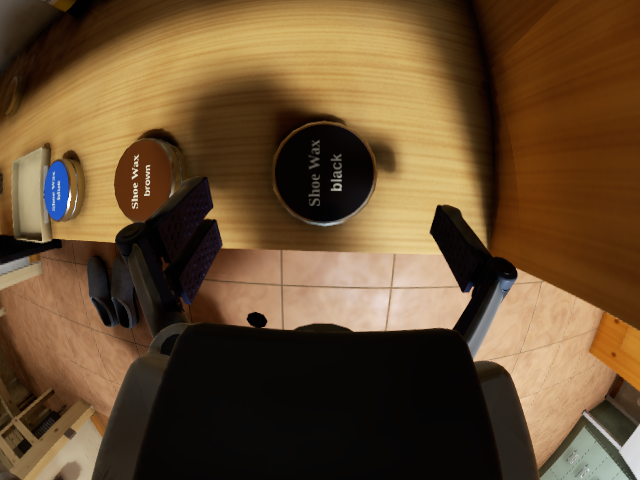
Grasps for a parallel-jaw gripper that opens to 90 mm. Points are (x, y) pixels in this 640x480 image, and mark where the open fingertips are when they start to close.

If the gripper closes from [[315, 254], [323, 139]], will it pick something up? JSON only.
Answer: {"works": false, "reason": "finger_hits_object"}

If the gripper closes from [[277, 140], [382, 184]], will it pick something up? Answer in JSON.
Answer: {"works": true}

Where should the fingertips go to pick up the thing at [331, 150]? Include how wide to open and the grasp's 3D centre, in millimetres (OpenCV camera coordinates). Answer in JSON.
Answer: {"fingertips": [[264, 183], [384, 168]], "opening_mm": 90, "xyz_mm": [3, -48, 182]}

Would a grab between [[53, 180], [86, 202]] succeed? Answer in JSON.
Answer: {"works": true}

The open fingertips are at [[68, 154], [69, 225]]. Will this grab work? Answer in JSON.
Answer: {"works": true}

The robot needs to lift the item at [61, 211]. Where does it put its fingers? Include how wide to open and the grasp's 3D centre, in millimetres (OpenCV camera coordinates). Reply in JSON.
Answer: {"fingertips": [[69, 228], [70, 151]], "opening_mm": 90, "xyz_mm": [-292, -58, 187]}

